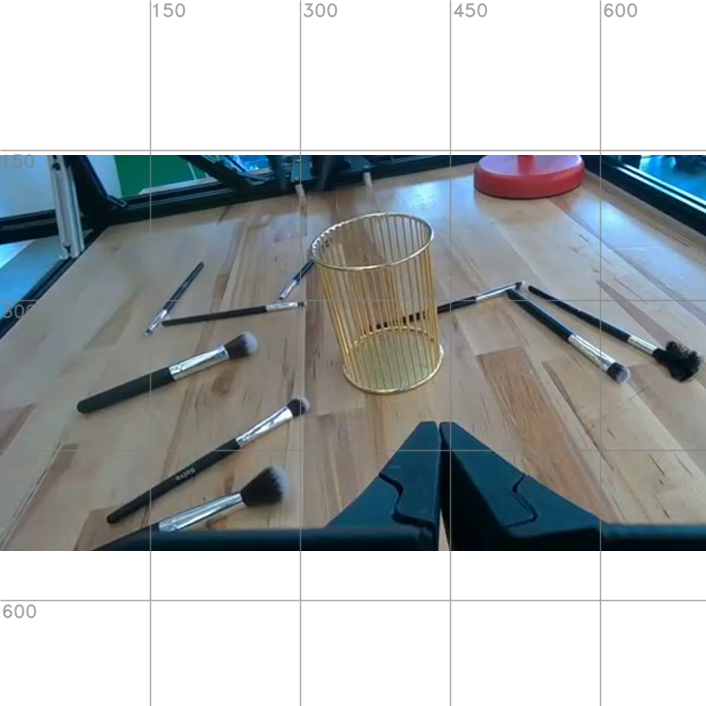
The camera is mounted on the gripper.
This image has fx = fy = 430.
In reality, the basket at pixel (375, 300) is 2.8 in wide.
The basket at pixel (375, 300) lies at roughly 10.5 in from the camera.
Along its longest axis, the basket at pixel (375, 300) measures 5.1 in.
